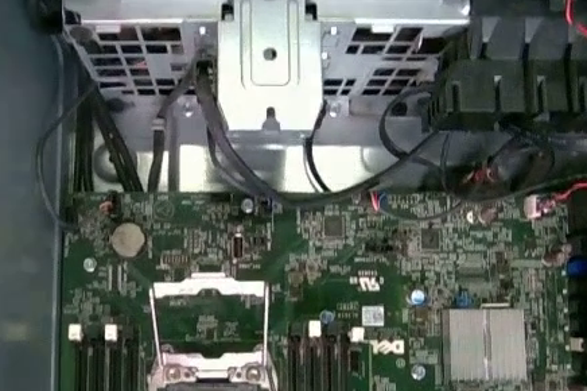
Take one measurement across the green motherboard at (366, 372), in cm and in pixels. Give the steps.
Real size ≈ 30.1 cm
Endpoints: (59, 367), (569, 376)
Apparent size = √((569 − 59)² + (376 − 367)²) = 510 px
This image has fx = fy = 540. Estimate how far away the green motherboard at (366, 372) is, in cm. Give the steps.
Depth = focal length × real size / apparent size = 540 × 30.1 / 510 = 31.9 cm
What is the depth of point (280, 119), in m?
0.243
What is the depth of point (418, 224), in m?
0.321
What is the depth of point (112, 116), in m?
0.349
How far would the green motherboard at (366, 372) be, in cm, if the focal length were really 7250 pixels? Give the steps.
Depth = focal length × real size / apparent size = 7250 × 30.1 / 510 = 427.9 cm
